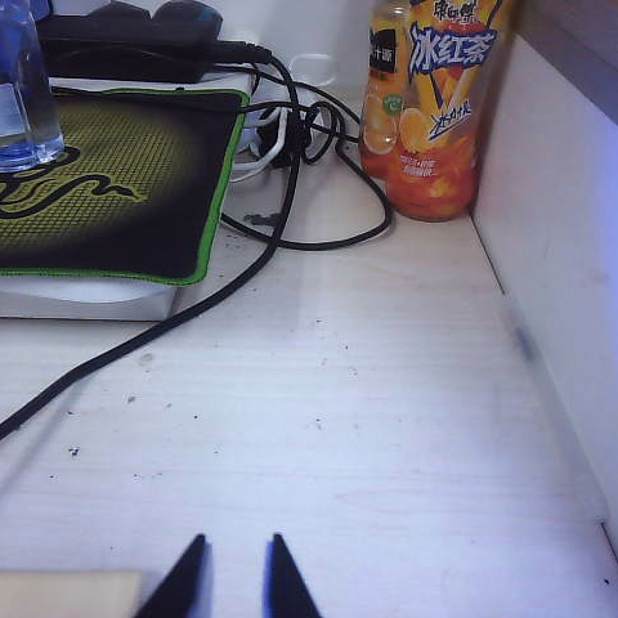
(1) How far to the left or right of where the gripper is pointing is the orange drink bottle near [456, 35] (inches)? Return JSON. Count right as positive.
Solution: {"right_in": 4.0}
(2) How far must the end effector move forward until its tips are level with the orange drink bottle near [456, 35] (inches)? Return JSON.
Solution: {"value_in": 13.2}
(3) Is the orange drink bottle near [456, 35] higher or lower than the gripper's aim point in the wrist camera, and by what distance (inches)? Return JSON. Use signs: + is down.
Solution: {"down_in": -1.4}
